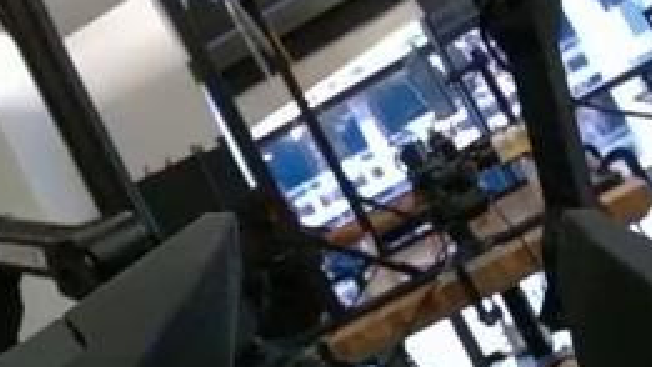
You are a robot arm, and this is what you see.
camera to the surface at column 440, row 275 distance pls 180.2 cm, roughly.
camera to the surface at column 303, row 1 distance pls 428.2 cm, roughly.
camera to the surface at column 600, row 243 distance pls 9.3 cm, roughly.
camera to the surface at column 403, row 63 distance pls 410.0 cm, roughly.
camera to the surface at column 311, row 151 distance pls 417.0 cm, roughly.
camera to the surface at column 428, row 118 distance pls 407.0 cm, roughly.
